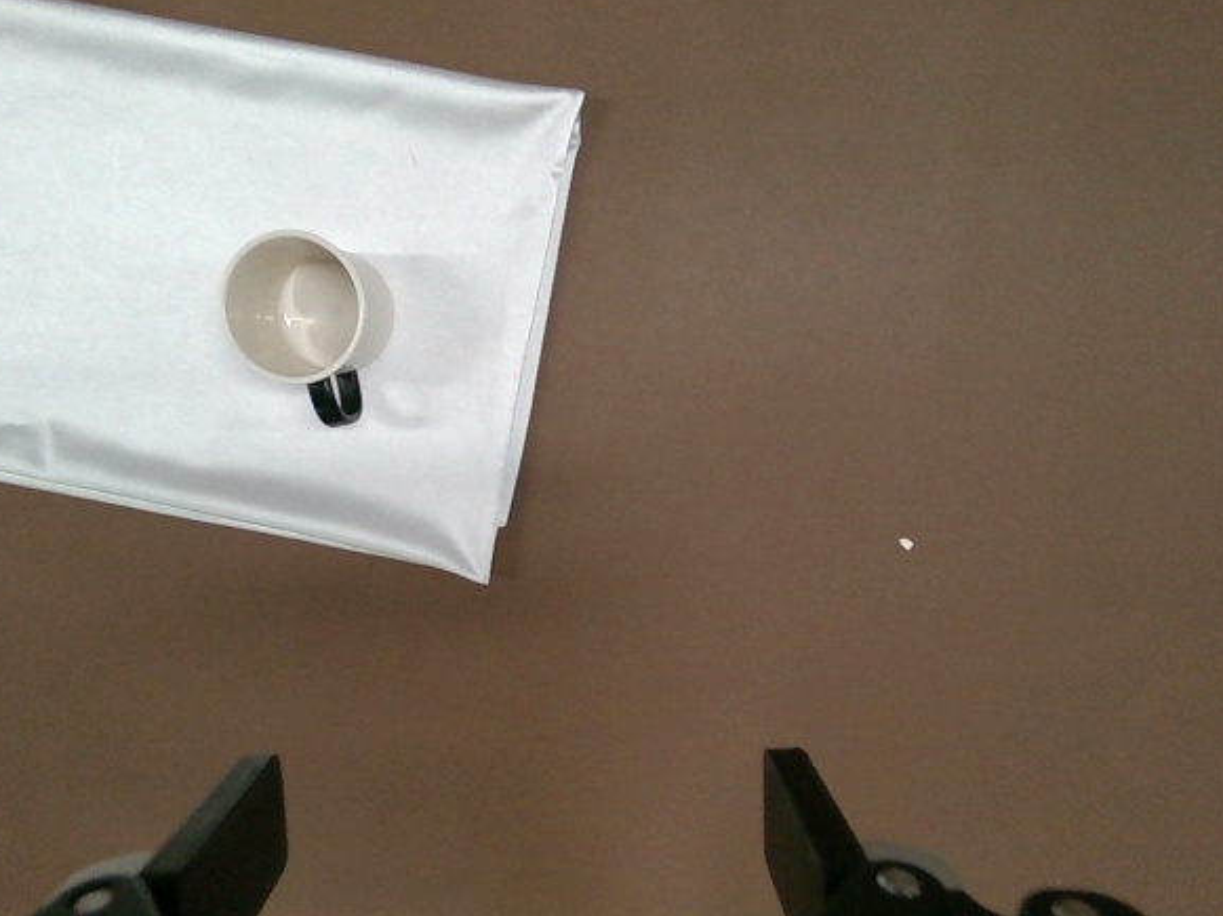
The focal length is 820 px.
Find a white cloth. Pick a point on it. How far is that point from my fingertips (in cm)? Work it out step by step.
Where the fingertips would meet: at (526, 763), depth ≈ 16.4 cm
White cloth: at (95, 156), depth ≈ 58.3 cm
Forward = object depth - fingertip depth = 58.3 - 16.4 = 41.9 cm
Right of the fingertips ≈ -33.9 cm
Down from the fingertips ≈ -28.4 cm
Total distance = √(forward² + right² + down²) = √(41.9² + (-33.9)² + (-28.4)²) = 60.9 cm
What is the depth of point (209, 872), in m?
0.119
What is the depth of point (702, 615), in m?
0.600
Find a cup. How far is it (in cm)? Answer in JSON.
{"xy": [306, 304], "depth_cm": 58.9}
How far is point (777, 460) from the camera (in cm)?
58.3
